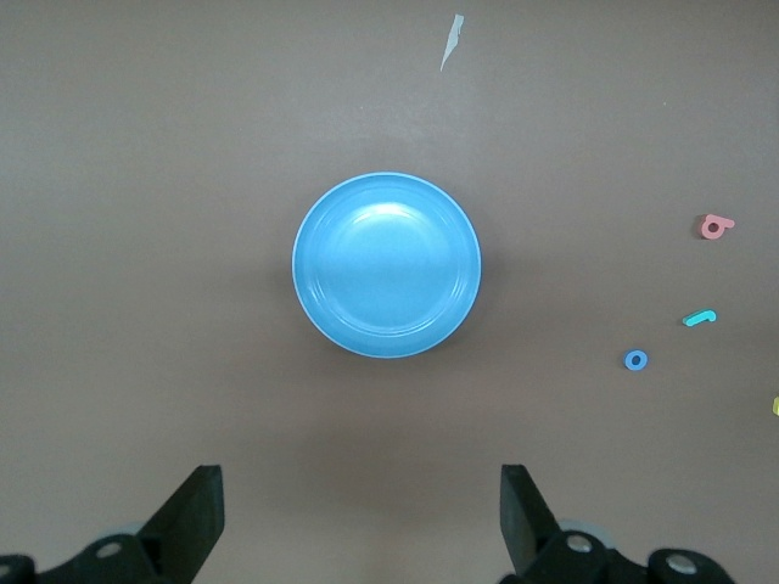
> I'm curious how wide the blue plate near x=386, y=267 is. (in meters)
0.198
